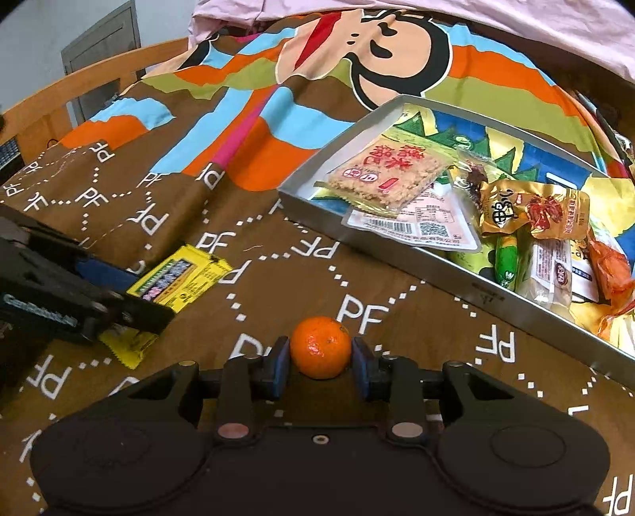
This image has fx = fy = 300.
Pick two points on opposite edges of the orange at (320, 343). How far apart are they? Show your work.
Real size ≈ 3.1 cm
Opposite edges: (320, 316), (320, 380)
Apparent size = 380 − 316 = 64 px
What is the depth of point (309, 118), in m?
0.313
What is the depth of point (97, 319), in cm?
9.8
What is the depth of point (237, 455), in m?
0.048
